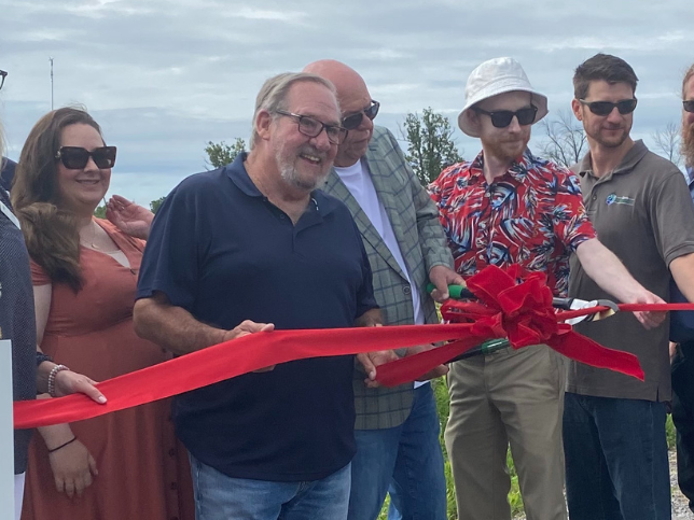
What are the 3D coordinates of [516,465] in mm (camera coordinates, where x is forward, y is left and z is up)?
(4176, -676, -820)

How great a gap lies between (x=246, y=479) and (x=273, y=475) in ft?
0.27

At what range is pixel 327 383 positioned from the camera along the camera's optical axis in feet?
10.7

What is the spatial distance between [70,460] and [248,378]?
2.36 ft

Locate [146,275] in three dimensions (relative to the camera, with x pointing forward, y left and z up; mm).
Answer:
(3199, 593, -45)

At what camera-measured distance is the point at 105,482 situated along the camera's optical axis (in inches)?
142

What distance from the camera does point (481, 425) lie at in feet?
14.0

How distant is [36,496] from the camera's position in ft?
11.5

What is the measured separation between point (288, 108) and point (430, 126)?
33418 mm

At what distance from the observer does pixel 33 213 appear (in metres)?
3.62

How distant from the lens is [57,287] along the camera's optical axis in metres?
3.56

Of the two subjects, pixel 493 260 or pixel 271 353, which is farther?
pixel 493 260

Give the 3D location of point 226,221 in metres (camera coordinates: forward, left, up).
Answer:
(3.18, 0.35, 0.11)

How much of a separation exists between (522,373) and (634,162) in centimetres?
100

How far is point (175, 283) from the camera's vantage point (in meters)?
3.15

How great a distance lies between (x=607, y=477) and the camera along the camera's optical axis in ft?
14.6

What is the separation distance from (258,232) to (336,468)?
0.77m

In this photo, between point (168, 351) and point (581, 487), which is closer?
point (168, 351)

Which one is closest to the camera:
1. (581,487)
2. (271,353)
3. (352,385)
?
(271,353)

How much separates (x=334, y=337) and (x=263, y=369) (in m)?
0.22

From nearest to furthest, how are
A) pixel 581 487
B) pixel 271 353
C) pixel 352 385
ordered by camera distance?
pixel 271 353, pixel 352 385, pixel 581 487

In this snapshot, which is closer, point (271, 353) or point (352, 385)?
point (271, 353)

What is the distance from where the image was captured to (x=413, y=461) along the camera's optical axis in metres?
4.16
